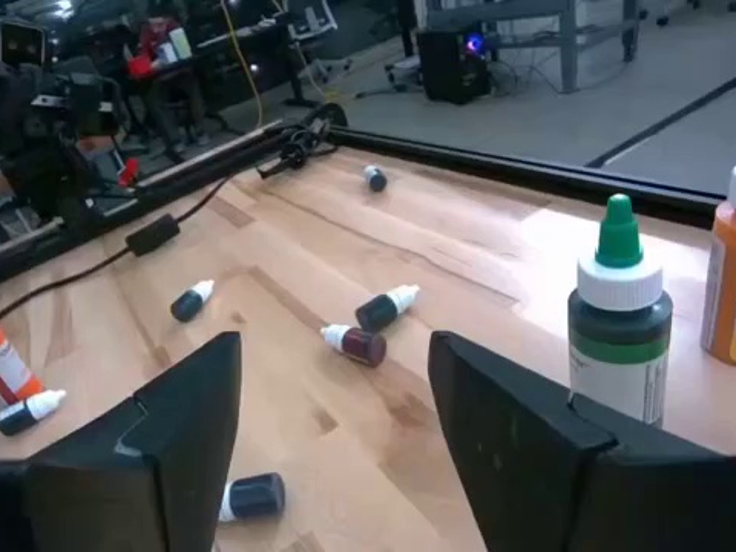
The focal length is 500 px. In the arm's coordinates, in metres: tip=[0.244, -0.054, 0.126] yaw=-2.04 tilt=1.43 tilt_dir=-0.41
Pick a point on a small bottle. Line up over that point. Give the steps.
Small bottle: pixel (618, 301)
Going straight down, the gripper lands: below the picture
Offset right in the picture ≈ 0.091 m
Offset up in the picture ≈ 0.070 m
Picture right, in the arm's axes = (cos(yaw), sin(yaw)) = (cos(-2.04), sin(-2.04)) = (-0.452, -0.892)
Picture up, in the arm's axes = (-sin(yaw), cos(yaw)) = (0.892, -0.452)
Move = offset right · picture right + offset up · picture up = 0.091 · (-0.452, -0.892) + 0.070 · (0.892, -0.452) = (0.021, -0.113) m
Goal = tip + move = (0.244, -0.054) + (0.021, -0.113) = (0.265, -0.167) m
Distance to move = √(0.021² + (-0.113)²) = 0.115 m
Already lined up (within 0.02 m)? 0.115 ≥ 0.02, so no
